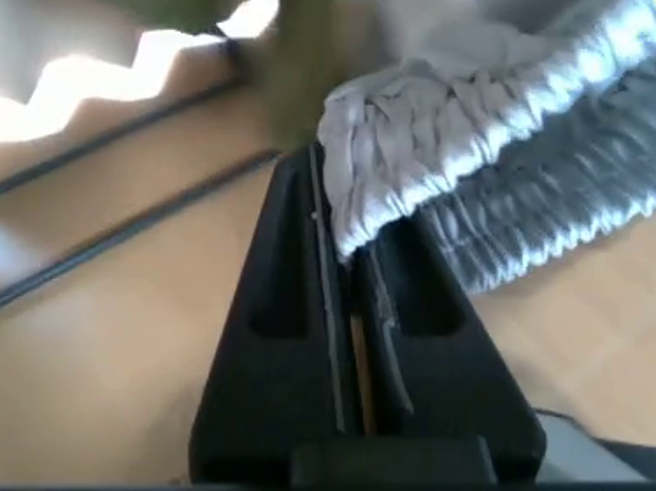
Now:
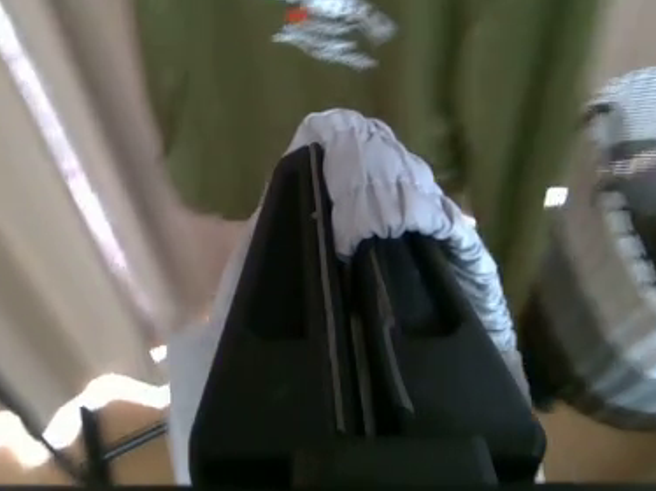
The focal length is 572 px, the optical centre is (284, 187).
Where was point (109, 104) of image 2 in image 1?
out of view
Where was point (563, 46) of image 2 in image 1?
out of view
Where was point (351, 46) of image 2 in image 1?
out of view
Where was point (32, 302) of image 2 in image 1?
out of view
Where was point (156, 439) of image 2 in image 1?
out of view
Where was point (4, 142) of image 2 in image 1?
out of view
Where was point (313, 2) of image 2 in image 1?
out of view
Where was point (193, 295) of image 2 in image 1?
out of view
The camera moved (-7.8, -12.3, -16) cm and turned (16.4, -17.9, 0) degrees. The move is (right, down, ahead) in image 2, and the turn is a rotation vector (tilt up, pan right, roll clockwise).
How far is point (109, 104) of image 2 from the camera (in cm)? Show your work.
In image 1: out of view, so can't triangulate
Estimated depth ≈ 71.7 cm
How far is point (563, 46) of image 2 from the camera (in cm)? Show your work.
In image 1: out of view, so can't triangulate
Estimated depth ≈ 41.6 cm
